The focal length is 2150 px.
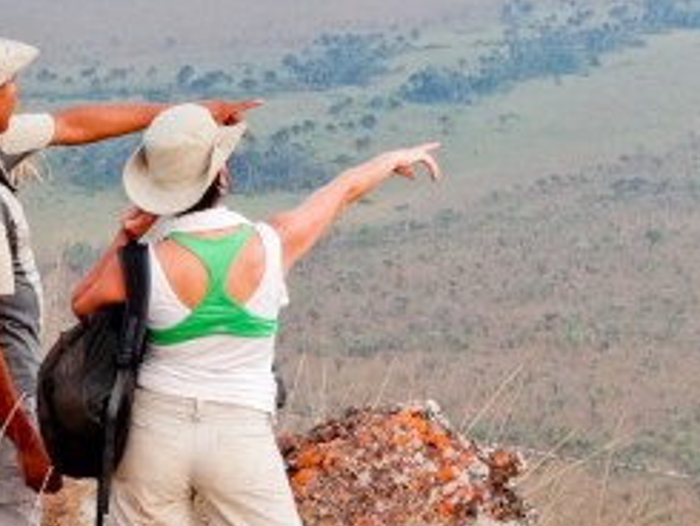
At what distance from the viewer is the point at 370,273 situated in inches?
1602

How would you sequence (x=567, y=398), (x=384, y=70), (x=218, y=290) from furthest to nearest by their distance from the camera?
(x=384, y=70) > (x=567, y=398) > (x=218, y=290)

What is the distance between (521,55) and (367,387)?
34829mm

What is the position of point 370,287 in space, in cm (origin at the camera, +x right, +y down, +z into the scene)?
(37, 44, 3930)

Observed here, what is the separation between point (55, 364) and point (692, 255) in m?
41.0

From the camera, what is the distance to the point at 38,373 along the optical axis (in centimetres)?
436

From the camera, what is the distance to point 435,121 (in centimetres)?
5667

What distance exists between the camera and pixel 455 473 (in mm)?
5035

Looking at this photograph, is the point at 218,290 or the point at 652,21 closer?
the point at 218,290

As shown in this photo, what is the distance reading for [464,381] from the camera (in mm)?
31763

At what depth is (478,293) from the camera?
39334 millimetres

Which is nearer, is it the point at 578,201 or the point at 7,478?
the point at 7,478

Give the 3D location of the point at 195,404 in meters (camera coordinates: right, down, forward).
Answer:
(-0.30, 0.27, 4.16)

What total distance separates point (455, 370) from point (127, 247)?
1133 inches

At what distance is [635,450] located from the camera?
28.4m

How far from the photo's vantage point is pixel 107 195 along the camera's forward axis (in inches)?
1641

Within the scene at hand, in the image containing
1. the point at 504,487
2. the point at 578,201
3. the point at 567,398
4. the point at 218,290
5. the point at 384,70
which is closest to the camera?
the point at 218,290

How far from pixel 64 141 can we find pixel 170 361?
4.10ft

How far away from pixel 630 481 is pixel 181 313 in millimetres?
21894

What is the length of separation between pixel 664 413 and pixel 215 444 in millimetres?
27840

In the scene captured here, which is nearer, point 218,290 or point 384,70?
point 218,290

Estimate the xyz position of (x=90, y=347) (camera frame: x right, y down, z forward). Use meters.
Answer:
(-0.50, 0.16, 4.16)

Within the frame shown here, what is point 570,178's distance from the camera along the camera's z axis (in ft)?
169
